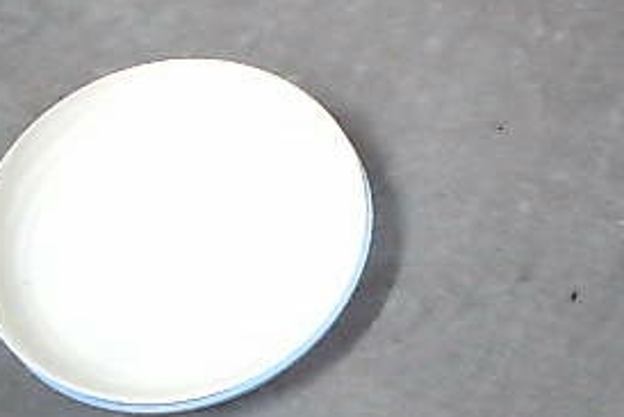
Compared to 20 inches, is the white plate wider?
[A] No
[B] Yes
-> [A] No
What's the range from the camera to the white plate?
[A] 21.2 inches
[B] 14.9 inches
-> [A] 21.2 inches
